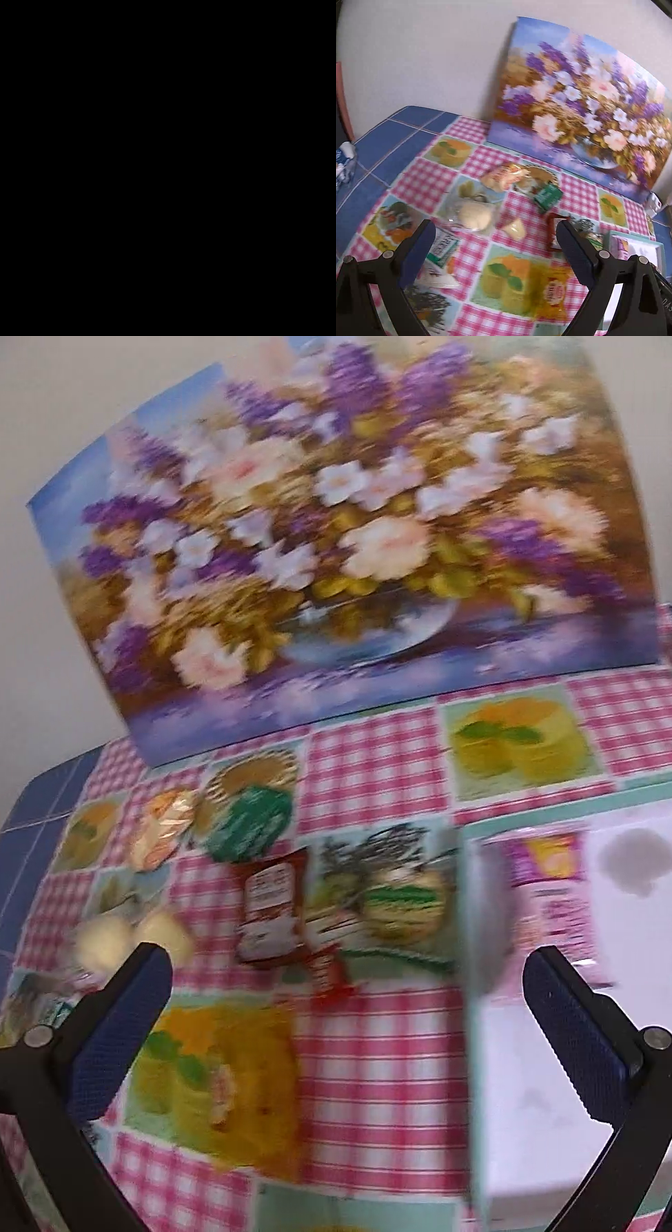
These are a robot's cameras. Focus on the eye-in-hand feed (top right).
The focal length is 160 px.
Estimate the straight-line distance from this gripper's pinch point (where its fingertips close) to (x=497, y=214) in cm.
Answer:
18.7

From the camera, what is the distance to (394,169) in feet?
1.10

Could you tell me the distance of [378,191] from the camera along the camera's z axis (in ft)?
0.92

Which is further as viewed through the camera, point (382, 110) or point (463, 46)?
point (382, 110)

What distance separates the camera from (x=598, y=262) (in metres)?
0.06

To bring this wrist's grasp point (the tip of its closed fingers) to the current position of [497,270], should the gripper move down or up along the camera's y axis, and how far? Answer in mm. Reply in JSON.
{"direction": "down", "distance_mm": 130}

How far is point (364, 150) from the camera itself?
35.5cm

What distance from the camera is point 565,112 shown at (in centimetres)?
37.6

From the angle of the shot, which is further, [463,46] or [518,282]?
[463,46]

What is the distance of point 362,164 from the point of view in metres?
0.32

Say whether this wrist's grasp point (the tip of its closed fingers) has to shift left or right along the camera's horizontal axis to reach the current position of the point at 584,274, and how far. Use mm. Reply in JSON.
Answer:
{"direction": "right", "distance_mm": 53}

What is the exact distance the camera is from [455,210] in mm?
270

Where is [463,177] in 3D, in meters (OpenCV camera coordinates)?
(-0.094, 0.022, 0.358)

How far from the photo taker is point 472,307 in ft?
0.57

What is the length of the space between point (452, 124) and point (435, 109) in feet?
0.50

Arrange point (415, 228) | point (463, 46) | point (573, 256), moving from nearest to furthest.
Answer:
point (573, 256), point (415, 228), point (463, 46)

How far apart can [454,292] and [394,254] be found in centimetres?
19.8

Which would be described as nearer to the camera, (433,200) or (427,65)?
(433,200)

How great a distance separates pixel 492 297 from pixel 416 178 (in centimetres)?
30.0

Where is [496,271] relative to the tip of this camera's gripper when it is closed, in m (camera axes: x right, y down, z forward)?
(-0.002, 0.132, 0.098)

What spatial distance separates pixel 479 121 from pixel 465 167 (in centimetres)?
23.7

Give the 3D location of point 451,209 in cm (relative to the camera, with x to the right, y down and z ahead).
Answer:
(-10.1, 7.9, 29.0)

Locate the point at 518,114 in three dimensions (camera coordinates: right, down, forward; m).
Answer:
(0.040, -0.144, 0.412)

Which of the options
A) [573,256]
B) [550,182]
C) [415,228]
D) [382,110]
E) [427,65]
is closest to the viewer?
[573,256]

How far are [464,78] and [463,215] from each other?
456 mm

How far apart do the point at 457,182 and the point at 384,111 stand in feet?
2.36

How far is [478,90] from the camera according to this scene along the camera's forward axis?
49.5 cm
